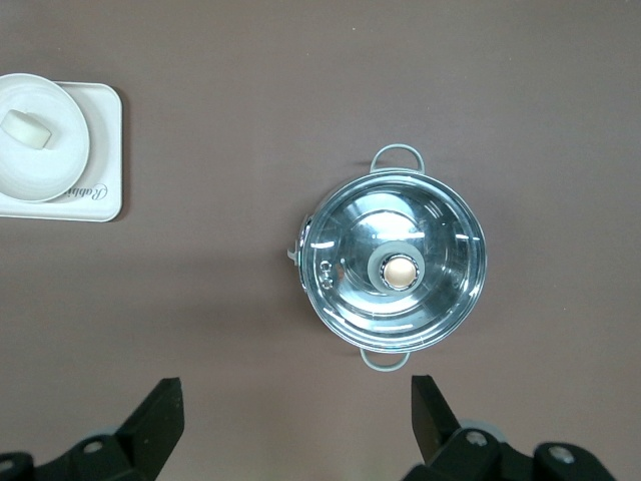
The pot @ column 388, row 255 relative to the end effector axis, up/down, as seen from the wrist camera? Answer in a sentence.
The pot @ column 388, row 255 is 9 millimetres up.
Give me the range from the camera to the pot @ column 388, row 255. Tell me briefly.
Around 468 millimetres.
Could you tell me how far to the left or right the pot @ column 388, row 255 is from the fingers? Tell me briefly.
Estimate: 92 millimetres right.
